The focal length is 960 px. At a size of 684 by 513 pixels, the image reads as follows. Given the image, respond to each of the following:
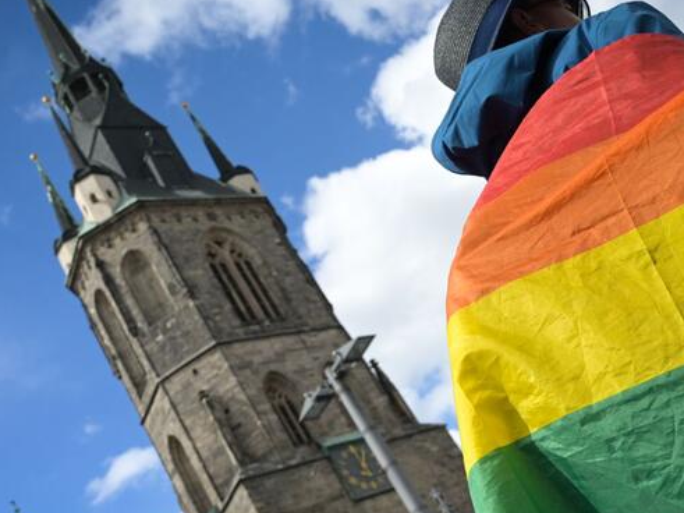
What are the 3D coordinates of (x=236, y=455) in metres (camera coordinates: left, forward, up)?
(3.02, 27.71, -5.70)

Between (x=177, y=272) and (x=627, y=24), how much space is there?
2997 cm

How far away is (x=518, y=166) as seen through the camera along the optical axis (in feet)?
5.71

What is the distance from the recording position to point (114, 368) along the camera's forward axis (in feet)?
108

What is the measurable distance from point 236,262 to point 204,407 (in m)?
6.04

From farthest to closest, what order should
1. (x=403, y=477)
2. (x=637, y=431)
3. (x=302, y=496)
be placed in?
(x=302, y=496), (x=403, y=477), (x=637, y=431)

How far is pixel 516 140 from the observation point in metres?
1.81

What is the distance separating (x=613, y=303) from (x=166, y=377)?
2935 cm

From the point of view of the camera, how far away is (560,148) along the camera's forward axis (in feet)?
5.53

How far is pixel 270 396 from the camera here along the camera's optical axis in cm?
2926

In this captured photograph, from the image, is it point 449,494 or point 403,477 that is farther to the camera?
point 449,494

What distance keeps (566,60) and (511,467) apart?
0.81 m

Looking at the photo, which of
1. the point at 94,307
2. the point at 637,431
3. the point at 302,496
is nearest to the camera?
the point at 637,431

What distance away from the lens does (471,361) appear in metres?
1.55

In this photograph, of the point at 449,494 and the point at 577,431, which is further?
the point at 449,494

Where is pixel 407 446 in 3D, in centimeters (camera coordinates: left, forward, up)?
(-194, 2825, -565)

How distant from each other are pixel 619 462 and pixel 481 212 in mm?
529

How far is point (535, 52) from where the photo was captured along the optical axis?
189 cm

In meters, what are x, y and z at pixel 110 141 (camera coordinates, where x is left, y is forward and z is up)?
(8.52, 36.79, 4.24)

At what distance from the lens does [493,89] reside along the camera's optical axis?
190 centimetres

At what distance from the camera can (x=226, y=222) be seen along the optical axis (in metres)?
33.7

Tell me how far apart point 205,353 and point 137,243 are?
4968mm
